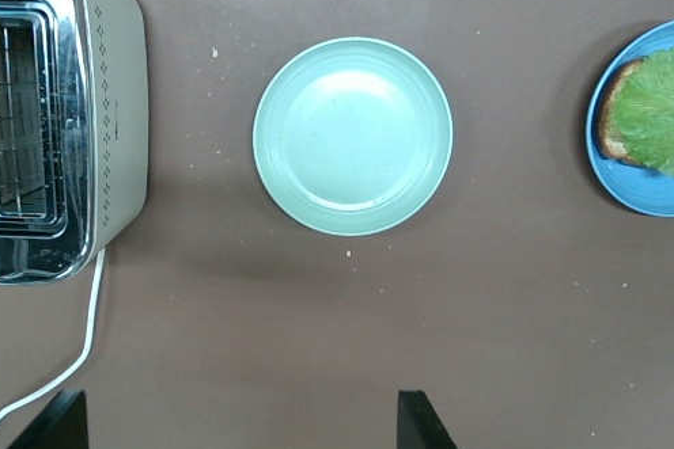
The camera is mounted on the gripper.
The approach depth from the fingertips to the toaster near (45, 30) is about 0.201 metres.
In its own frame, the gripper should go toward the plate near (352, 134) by 0.086 metres to the right and 0.098 metres up.
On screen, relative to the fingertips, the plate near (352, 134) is higher.
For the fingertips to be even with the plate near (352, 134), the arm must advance 0.389 metres.
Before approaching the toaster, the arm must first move 0.146 metres to the left and 0.161 metres up.
